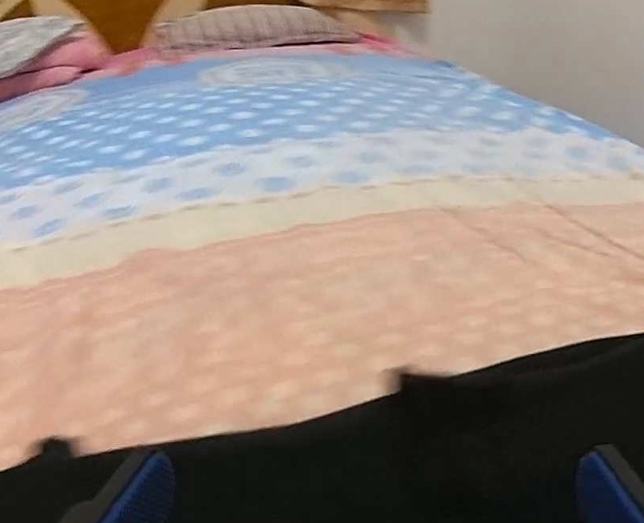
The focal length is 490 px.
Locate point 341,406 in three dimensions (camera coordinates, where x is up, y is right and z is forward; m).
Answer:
(-0.064, 0.008, 0.211)

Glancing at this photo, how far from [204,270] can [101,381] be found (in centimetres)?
11.0

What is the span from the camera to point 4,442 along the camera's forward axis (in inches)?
8.04

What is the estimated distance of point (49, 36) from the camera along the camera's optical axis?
105.0 cm

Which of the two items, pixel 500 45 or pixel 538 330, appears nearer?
pixel 538 330

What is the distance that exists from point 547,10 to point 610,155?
1.376m

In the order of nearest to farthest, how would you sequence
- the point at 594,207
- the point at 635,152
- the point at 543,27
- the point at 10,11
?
1. the point at 594,207
2. the point at 635,152
3. the point at 10,11
4. the point at 543,27

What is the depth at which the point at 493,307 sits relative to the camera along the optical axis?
27.7cm

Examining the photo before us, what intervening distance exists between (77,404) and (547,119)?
71.7 centimetres

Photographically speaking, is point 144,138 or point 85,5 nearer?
point 144,138

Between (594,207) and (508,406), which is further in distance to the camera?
(594,207)

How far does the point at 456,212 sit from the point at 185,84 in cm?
69.5

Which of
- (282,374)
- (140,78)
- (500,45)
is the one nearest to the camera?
(282,374)

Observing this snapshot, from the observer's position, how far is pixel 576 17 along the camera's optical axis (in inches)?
56.42

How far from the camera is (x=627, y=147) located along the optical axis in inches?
23.71

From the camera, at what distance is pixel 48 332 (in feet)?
0.911

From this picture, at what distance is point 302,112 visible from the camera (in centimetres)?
67.0

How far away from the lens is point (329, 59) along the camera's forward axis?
3.658 ft

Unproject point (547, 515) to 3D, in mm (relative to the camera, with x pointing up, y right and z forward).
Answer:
(-88, 78, 142)

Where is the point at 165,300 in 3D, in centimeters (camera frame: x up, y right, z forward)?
(-2.2, -9.8, 29.5)

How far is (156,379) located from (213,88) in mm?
715

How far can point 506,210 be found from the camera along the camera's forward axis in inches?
15.99
